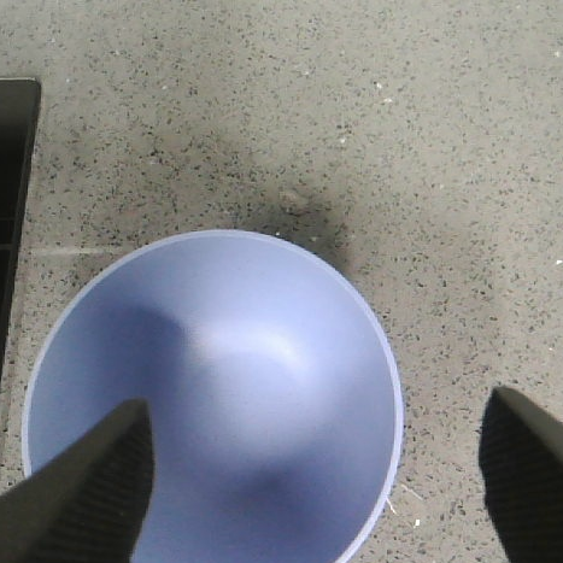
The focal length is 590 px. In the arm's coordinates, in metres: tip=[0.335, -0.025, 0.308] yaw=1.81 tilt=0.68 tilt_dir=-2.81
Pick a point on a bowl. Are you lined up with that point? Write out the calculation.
Bowl: at (258, 356)
Spot straight below the gripper: (349, 456)
Offset right in the picture ≈ -0.044 m
Offset up in the picture ≈ 0.050 m
Picture right, in the arm's axes = (cos(yaw), sin(yaw)) = (cos(1.81), sin(1.81)) = (-0.237, 0.972)
Picture up, in the arm's axes = (-sin(yaw), cos(yaw)) = (-0.972, -0.237)
Move = offset right × picture right + offset up × picture up = -0.044 × (-0.237, 0.972) + 0.050 × (-0.972, -0.237) = (-0.038, -0.055) m
Goal = tip + move = (0.335, -0.025) + (-0.038, -0.055) = (0.297, -0.080) m
Length of the move = √((-0.038)² + (-0.055)²) = 0.067 m
Lined up (within 0.02 m)? 0.067 ≥ 0.02, so no
